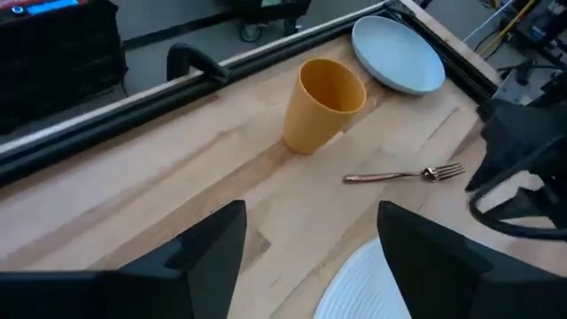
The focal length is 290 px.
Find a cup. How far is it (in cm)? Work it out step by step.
Position in the image: (325, 84)
Edge pixels: (310, 153), (339, 63)
Size in the image = √((339 - 310)² + (153 - 63)²) = 95 px
Real size ≈ 11.2 cm
Distance from the camera = focal length × real size / size in the image = 290 × 11.2 / 95 = 34.2 cm
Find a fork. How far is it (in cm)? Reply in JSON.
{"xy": [434, 174], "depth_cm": 42.7}
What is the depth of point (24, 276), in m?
0.034
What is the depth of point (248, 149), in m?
0.352
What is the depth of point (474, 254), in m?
0.065
